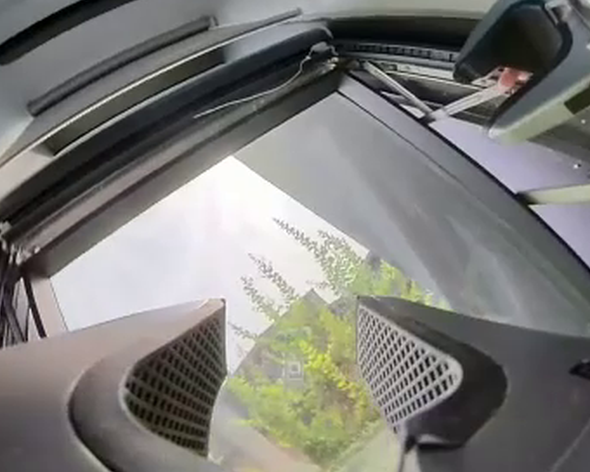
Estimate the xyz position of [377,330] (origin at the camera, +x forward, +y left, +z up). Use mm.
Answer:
(101, -32, -38)

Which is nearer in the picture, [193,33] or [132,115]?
[132,115]

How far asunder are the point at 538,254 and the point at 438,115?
1.023 ft

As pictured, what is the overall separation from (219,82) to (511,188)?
0.535 m

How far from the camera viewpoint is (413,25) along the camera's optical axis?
32.2 centimetres

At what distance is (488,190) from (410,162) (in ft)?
0.490

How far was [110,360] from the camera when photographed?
58mm

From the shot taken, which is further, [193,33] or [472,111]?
[193,33]

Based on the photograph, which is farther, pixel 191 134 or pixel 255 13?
pixel 255 13

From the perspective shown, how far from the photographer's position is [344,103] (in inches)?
19.53

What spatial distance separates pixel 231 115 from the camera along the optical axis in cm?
38.7

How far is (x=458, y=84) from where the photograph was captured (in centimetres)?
32.1

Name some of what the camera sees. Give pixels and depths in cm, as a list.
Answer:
- dark bar [167, 132]: 33.9 cm

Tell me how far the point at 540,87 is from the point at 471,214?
34.9 cm

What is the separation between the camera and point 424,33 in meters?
0.316

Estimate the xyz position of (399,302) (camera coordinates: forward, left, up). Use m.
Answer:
(0.104, -0.042, -0.028)

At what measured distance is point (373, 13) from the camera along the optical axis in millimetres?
368

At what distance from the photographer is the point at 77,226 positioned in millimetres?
331
